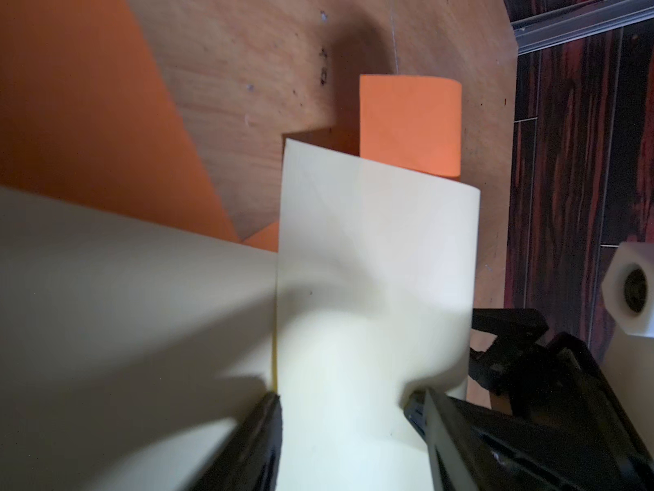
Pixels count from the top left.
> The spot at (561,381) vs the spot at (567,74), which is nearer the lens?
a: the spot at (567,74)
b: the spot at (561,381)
b
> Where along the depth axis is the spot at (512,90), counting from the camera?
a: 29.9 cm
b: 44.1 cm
b
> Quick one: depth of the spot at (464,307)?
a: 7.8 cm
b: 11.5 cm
b
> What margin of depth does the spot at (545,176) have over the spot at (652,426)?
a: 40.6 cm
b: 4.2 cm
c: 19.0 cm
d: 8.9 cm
a
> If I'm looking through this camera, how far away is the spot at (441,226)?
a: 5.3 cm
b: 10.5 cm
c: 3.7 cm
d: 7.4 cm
b
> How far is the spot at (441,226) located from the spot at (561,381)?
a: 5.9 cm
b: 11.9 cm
b
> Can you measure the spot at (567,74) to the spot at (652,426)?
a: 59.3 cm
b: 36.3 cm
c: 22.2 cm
a
